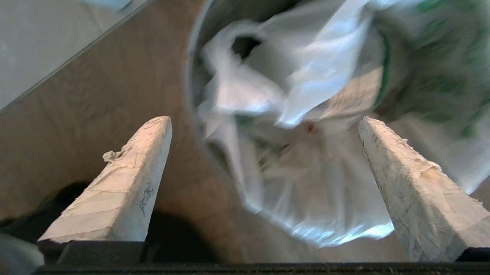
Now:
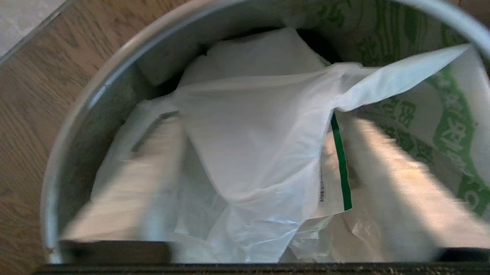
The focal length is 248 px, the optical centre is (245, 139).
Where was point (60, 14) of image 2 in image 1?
out of view
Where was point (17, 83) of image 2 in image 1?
[150, 23]
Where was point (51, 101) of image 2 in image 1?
[167, 40]
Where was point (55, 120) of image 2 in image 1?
[166, 55]
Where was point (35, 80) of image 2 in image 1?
[162, 22]
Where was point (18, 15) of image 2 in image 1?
out of view
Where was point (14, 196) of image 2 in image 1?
[126, 107]
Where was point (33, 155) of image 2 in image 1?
[145, 79]
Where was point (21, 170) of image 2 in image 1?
[135, 88]
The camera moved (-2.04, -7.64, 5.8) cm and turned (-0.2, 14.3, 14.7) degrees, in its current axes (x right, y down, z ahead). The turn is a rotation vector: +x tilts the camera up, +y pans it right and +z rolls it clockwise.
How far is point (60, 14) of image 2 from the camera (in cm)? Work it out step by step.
Same point in image 1: out of view, so can't triangulate
Depth by eye ~ 32.6 cm
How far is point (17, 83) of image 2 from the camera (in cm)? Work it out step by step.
Same point in image 1: (150, 23)
Lens distortion: small
Corrected for the turn = (150, 23) rotated by (0.2, -14.3, -14.7) degrees = (37, 44)
Parallax in y = 44 - 83 = -39 px
Pixels from centre = 44 - 139 = -95 px
Depth = (focal length * move down - pixels from centre * move ahead) / parallax = (248 * (-7.64) - (-95) * 5.8) / (-39) = (-1894.72 - (-551)) / (-39) = -1343.72 / (-39) = 34.5 cm
